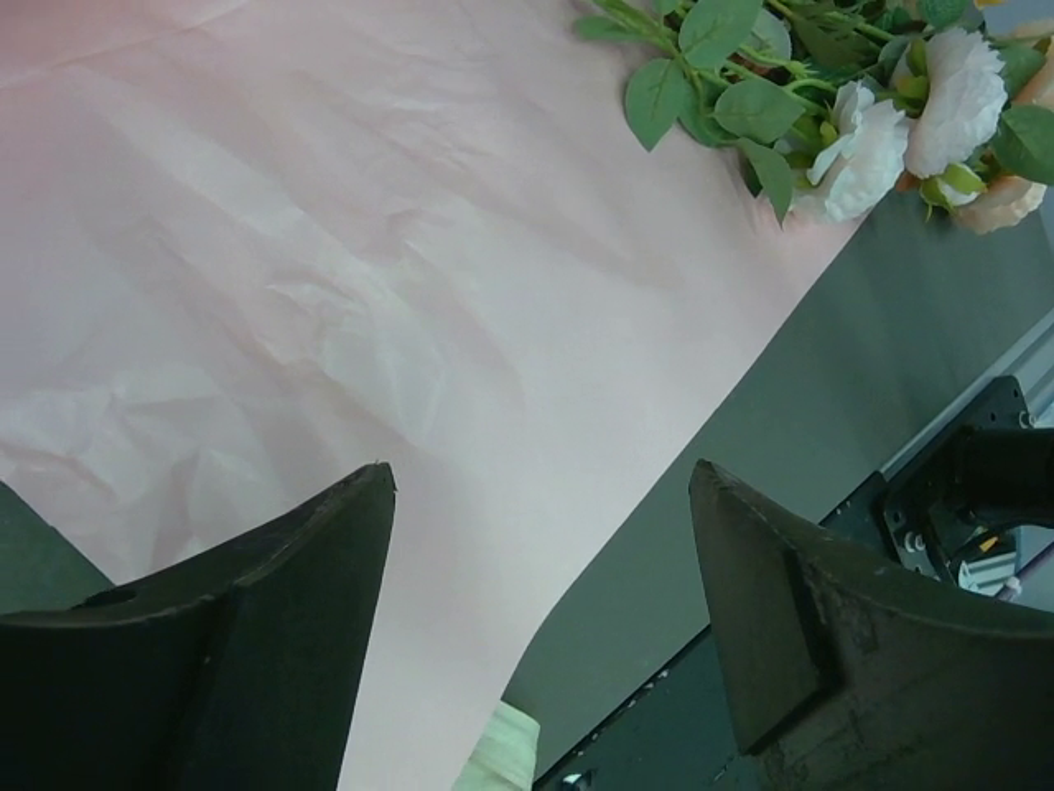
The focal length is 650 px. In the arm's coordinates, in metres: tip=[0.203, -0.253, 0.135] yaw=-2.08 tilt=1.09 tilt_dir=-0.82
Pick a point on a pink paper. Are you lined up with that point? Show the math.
Pink paper: pixel (320, 238)
Where the gripper would land, going straight down: (388, 480)
Error right in the picture ≈ -0.031 m
Error up in the picture ≈ 0.091 m
Picture right, in the arm's axes = (cos(yaw), sin(yaw)) = (cos(-2.08), sin(-2.08)) = (-0.487, -0.873)
Picture up, in the arm's axes = (-sin(yaw), cos(yaw)) = (0.873, -0.487)
Move = error right × picture right + error up × picture up = -0.031 × (-0.487, -0.873) + 0.091 × (0.873, -0.487) = (0.095, -0.017) m
Goal = tip + move = (0.203, -0.253) + (0.095, -0.017) = (0.298, -0.270) m
Length of the move = √(0.095² + (-0.017)²) = 0.097 m
Lined up (within 0.02 m)? 0.097 ≥ 0.02, so no
